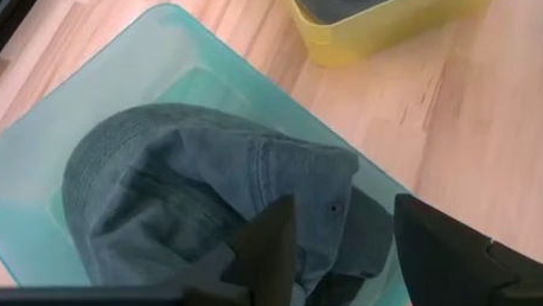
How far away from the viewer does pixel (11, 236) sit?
That's 31.4 centimetres.
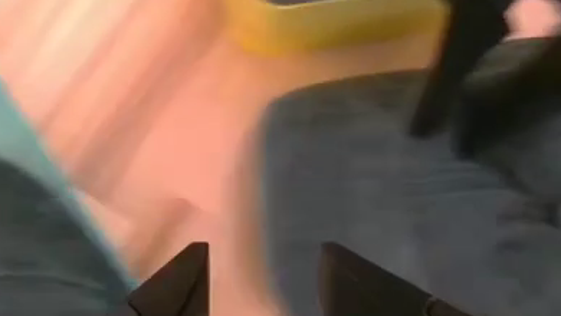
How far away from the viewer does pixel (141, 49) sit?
That's 26.5 centimetres.
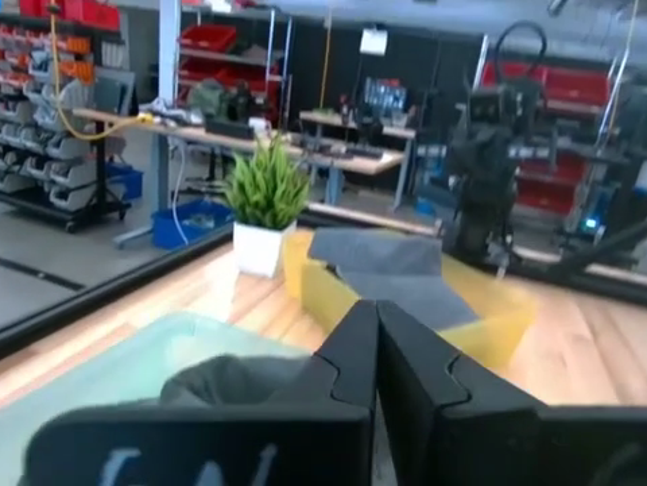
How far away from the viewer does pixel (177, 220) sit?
That's 287.9 centimetres.
